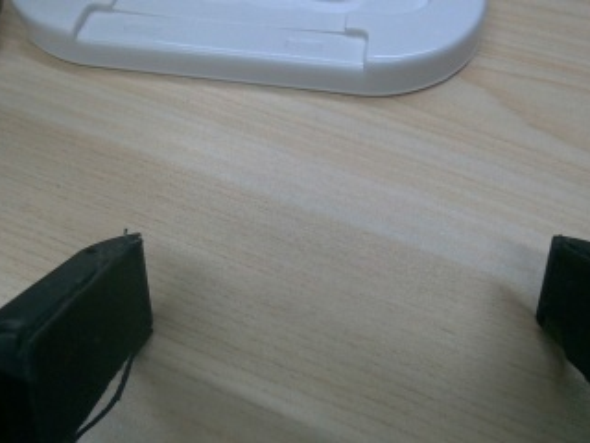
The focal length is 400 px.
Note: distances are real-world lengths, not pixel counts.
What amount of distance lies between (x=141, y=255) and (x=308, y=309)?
0.137 ft

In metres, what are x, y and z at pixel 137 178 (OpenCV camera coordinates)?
(-0.046, -0.013, 0.118)

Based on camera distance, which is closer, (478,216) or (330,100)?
(478,216)

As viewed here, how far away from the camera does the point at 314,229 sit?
109mm

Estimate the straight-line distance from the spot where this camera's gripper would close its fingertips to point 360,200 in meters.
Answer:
0.014

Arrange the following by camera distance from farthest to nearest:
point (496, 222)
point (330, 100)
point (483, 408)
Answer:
point (330, 100), point (496, 222), point (483, 408)

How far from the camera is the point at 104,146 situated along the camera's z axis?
0.124 meters

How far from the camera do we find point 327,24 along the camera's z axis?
13.0cm

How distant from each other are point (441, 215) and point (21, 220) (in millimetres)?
117

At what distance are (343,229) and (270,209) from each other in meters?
0.021

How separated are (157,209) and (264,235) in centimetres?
3.1

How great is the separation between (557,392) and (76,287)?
0.100 m

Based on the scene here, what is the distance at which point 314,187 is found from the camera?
0.115 m

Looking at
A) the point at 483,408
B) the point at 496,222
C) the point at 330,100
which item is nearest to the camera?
the point at 483,408

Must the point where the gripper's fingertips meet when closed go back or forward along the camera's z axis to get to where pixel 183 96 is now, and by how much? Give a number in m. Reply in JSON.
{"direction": "forward", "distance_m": 0.020}

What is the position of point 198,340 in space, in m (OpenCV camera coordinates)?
(-0.023, 0.028, 0.096)

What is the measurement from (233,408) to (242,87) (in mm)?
96

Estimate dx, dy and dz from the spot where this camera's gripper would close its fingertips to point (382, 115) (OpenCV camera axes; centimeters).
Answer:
(1.5, -4.0, 1.4)

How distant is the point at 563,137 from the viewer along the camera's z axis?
120 mm

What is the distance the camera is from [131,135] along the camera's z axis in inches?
4.94

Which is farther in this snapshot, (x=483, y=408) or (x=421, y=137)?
(x=421, y=137)

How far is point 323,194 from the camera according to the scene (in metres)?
0.113

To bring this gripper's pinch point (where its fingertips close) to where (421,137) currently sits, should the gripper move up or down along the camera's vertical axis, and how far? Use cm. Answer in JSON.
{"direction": "up", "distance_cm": 3.2}

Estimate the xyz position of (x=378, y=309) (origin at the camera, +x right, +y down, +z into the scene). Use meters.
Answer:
(0.021, 0.022, 0.098)

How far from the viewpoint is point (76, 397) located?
61 millimetres

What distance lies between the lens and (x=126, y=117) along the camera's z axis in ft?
0.423

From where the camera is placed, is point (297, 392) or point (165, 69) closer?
point (297, 392)
